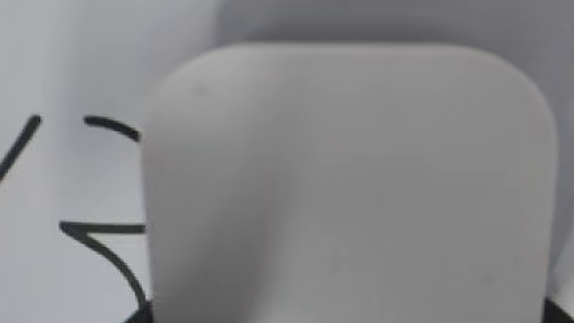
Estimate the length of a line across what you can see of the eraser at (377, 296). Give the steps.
Actual span ≈ 6.3 cm
Endpoints: (151, 296), (542, 296)
Span in pixels = 542 - 151 = 391 px
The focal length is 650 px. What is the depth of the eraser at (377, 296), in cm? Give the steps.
Depth = focal length * actual span / span in pixels = 650 * 6.3 / 391 = 10.5 cm
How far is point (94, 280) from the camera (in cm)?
15.6
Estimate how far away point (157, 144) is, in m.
0.100
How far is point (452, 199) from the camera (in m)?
0.103
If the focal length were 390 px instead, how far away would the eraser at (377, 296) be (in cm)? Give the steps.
Depth = focal length * actual span / span in pixels = 390 * 6.3 / 391 = 6.3 cm
